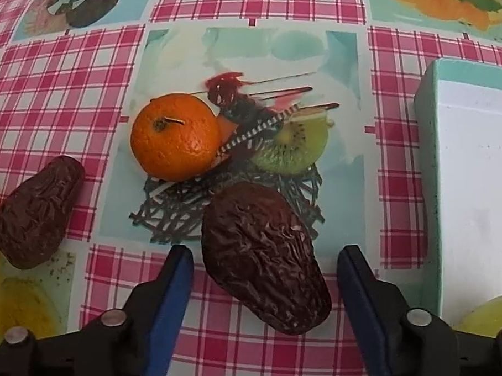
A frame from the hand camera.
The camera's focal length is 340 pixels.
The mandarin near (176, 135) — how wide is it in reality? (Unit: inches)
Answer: The span of the mandarin near (176, 135) from edge to edge is 1.4 in.
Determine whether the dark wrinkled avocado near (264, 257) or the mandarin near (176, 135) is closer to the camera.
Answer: Between the dark wrinkled avocado near (264, 257) and the mandarin near (176, 135), the one that comes first in depth is the dark wrinkled avocado.
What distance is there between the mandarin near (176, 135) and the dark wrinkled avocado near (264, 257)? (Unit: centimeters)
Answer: The mandarin near (176, 135) and the dark wrinkled avocado near (264, 257) sit about 5.4 cm from each other.
